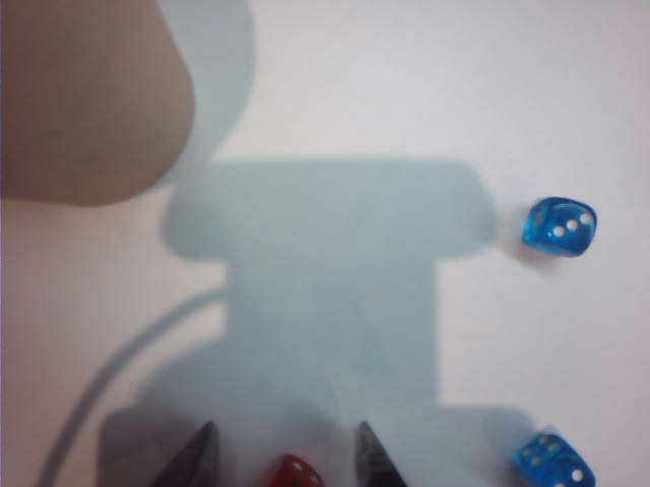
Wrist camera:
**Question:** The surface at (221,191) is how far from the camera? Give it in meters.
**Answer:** Roughly 0.122 m.

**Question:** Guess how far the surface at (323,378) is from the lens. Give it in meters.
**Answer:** Roughly 0.117 m.

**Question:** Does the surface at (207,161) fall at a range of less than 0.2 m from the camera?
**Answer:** Yes.

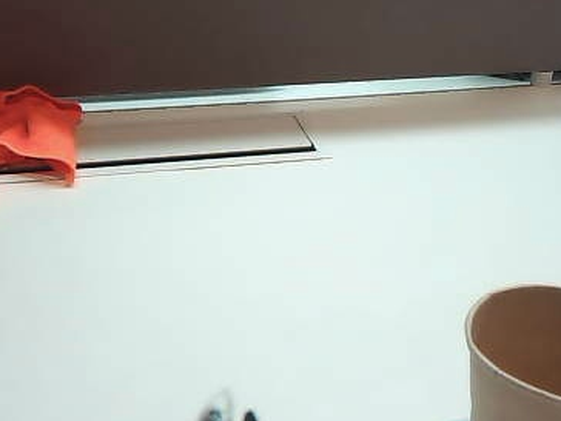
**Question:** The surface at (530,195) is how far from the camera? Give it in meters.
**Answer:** Roughly 0.587 m.

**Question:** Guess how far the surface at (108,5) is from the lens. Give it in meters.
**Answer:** Roughly 0.677 m.

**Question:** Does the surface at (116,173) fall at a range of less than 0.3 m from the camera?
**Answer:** No.

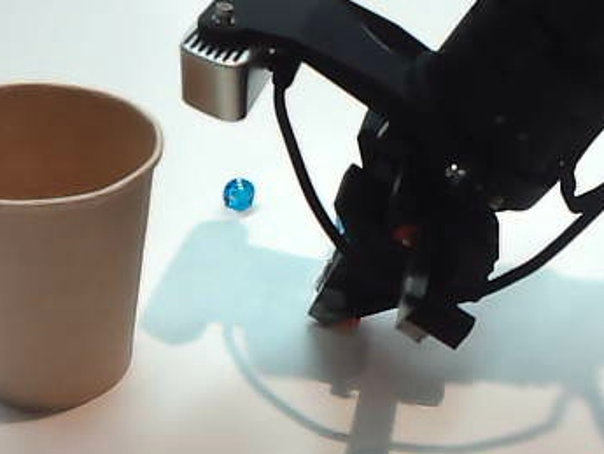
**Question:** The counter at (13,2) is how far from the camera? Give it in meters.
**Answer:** Roughly 0.568 m.

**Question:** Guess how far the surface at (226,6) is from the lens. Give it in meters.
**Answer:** Roughly 0.256 m.

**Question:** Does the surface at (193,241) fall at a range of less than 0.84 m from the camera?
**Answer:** Yes.

